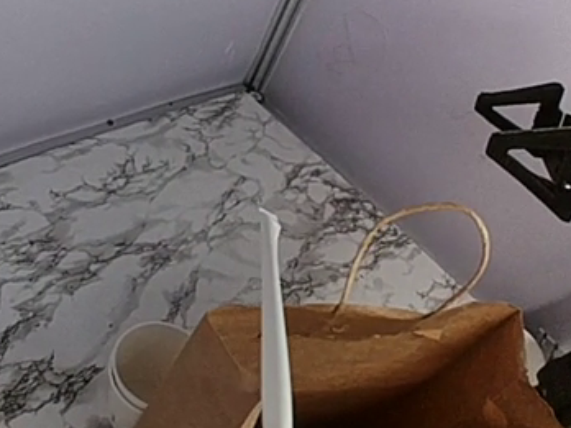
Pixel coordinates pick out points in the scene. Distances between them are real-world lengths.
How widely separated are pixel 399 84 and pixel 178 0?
39.8cm

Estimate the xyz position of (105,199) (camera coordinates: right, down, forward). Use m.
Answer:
(-0.246, -0.019, 0.734)

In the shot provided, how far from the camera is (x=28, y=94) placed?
69.0 centimetres

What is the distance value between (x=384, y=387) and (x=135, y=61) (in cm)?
60.5

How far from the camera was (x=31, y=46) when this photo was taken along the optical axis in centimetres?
63.6

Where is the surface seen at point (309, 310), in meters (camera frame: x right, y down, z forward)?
(0.015, 0.060, 0.343)

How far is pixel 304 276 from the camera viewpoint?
780 mm

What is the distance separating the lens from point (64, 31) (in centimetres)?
66.0

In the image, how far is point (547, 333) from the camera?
0.897 metres

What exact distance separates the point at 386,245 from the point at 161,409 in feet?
1.939

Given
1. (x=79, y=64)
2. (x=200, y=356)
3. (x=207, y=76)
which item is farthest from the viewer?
(x=207, y=76)

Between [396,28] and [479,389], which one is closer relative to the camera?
[479,389]

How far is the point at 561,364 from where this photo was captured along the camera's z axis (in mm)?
657

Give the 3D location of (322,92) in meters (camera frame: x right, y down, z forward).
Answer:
(0.070, -0.229, 1.031)

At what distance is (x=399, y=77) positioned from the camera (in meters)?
0.919

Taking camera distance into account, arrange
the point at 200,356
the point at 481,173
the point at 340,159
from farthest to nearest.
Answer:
the point at 340,159
the point at 481,173
the point at 200,356

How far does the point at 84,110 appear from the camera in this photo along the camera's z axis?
80.2 cm

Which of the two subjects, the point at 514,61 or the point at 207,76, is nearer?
the point at 514,61

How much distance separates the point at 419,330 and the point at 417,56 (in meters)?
0.602

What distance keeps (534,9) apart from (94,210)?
69.5 centimetres

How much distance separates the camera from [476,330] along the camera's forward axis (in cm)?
42.6

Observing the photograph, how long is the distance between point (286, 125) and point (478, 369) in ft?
2.491

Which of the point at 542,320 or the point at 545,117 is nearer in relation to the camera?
the point at 545,117
